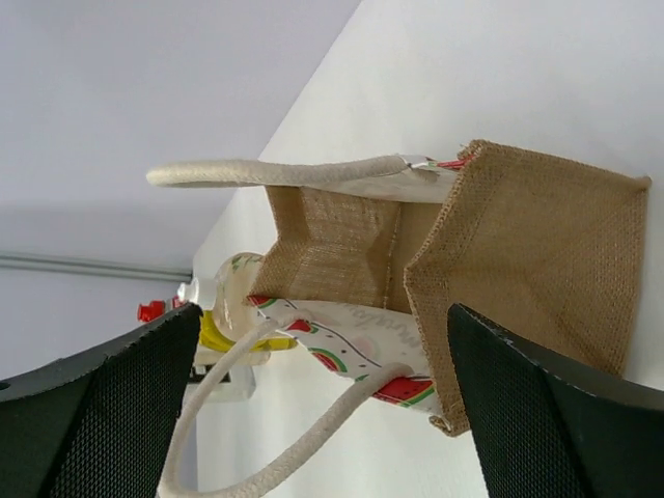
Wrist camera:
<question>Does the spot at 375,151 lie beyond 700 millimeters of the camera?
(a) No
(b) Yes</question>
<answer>(a) No</answer>
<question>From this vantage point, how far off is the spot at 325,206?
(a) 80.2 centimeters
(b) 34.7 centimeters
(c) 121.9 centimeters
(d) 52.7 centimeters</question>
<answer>(b) 34.7 centimeters</answer>
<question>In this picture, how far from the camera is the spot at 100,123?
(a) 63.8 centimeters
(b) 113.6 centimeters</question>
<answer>(a) 63.8 centimeters</answer>
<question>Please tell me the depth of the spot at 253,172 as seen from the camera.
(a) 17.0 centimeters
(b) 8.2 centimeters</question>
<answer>(a) 17.0 centimeters</answer>
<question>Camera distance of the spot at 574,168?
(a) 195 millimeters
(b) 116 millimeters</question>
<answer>(a) 195 millimeters</answer>
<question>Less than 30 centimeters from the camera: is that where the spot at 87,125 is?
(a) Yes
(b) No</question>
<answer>(b) No</answer>
